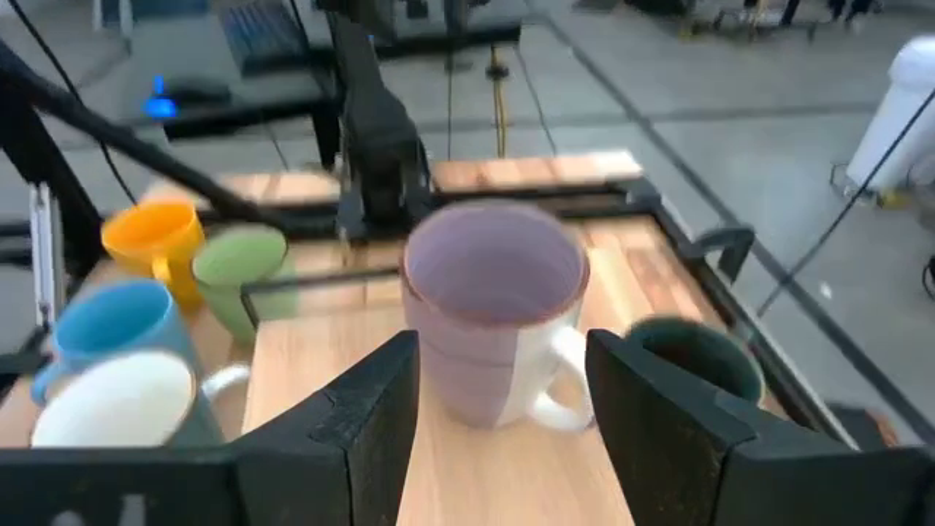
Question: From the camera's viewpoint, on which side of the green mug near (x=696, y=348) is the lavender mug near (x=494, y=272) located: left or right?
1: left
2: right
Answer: 1

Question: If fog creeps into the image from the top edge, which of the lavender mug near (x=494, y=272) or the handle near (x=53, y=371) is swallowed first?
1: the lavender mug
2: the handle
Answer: 1

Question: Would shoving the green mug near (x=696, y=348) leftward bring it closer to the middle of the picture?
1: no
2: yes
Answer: 2

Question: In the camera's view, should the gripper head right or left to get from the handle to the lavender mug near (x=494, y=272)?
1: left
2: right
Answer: 2

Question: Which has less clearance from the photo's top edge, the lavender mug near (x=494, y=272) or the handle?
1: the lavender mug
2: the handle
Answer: 1

